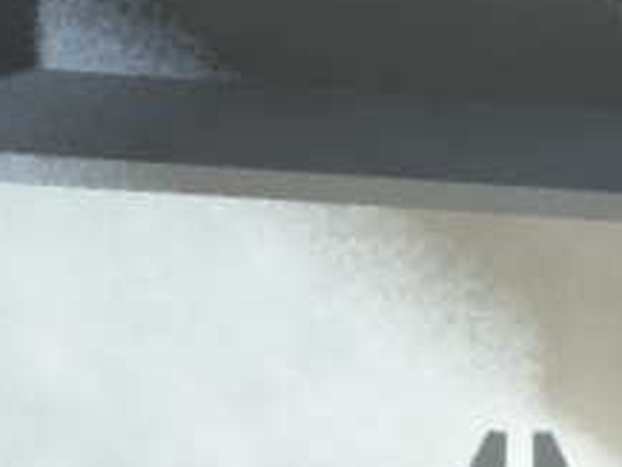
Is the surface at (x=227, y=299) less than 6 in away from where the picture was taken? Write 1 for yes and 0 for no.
0
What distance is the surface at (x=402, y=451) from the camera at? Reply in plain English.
Looks like 10.2 in.
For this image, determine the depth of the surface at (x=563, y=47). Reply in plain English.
About 8.4 in.
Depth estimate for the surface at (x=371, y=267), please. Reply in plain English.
9.5 in, roughly.
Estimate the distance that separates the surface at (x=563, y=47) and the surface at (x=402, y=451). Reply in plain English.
I get 4.3 in.
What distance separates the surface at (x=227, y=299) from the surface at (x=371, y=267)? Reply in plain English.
It's about 1.4 in.
